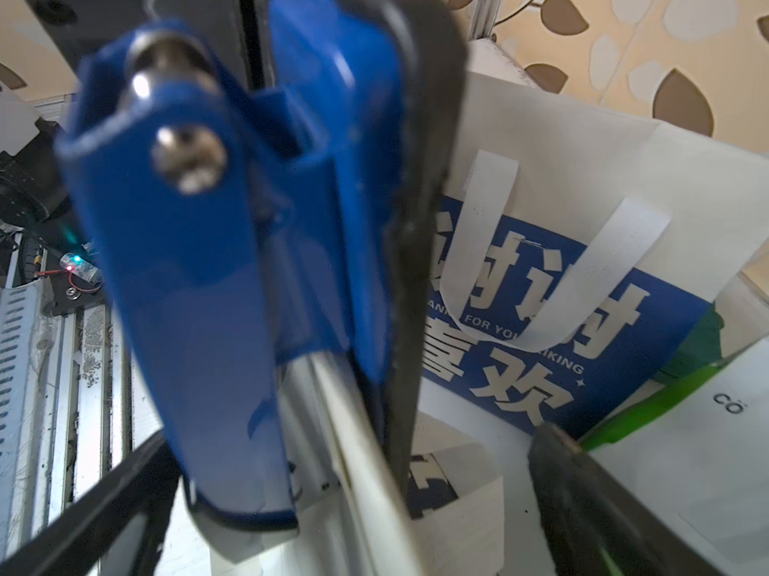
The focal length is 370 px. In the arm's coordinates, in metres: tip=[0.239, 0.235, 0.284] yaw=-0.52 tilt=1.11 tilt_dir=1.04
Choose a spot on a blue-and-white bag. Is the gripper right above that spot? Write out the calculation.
Blue-and-white bag: at (603, 216)
Where the gripper would land: (340, 513)
Error right in the image ~ 0.149 m
Error up in the image ~ 0.127 m
Image right, in the arm's axes = (cos(yaw), sin(yaw)) = (cos(-0.52), sin(-0.52)) = (0.868, -0.497)
Image up, in the arm's axes = (-sin(yaw), cos(yaw)) = (0.497, 0.868)
Move = error right * image right + error up * image up = 0.149 * (0.868, -0.497) + 0.127 * (0.497, 0.868) = (0.192, 0.036) m
Target = tip + move = (0.239, 0.235) + (0.192, 0.036) = (0.431, 0.271) m
Distance to move = sqrt(0.192**2 + 0.036**2) = 0.195 m
Lined up (within 0.02 m)? 0.195 >= 0.02, so no
